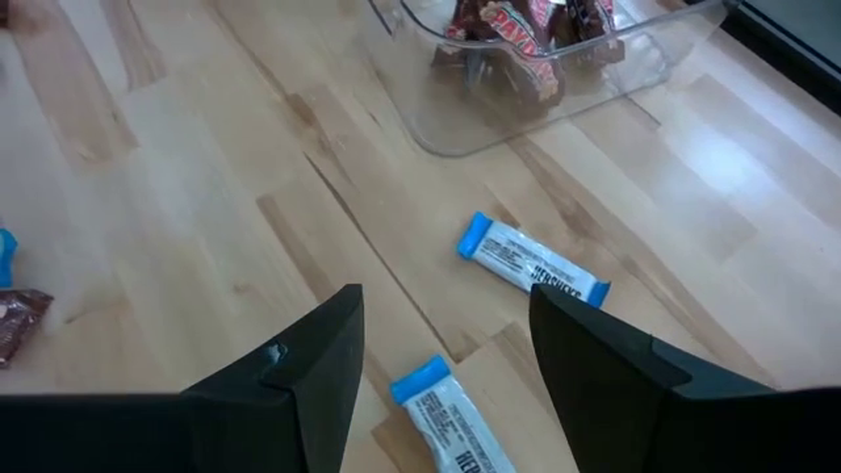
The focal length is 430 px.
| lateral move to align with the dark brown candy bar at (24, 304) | 0.22 m to the left. |
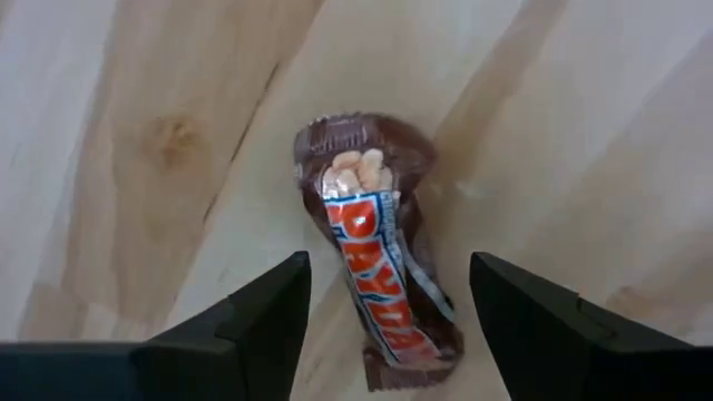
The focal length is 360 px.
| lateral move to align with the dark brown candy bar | 0.01 m to the left. |
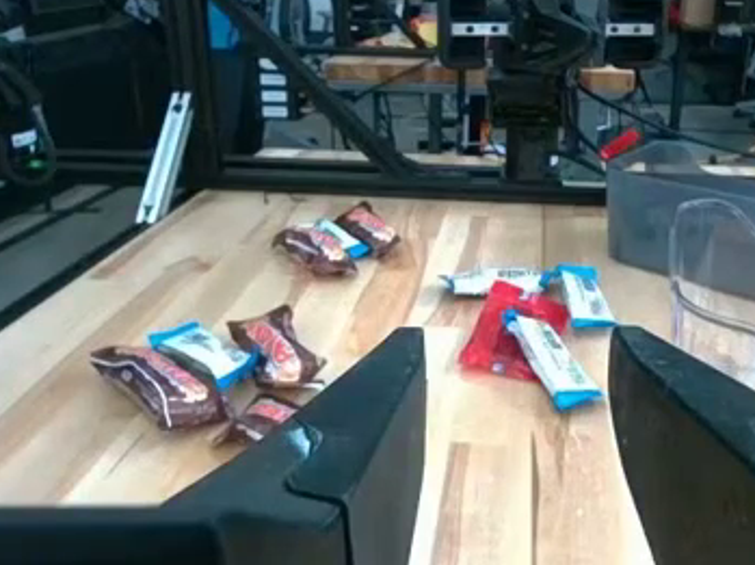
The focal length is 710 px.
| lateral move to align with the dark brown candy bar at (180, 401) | 0.16 m to the left. |
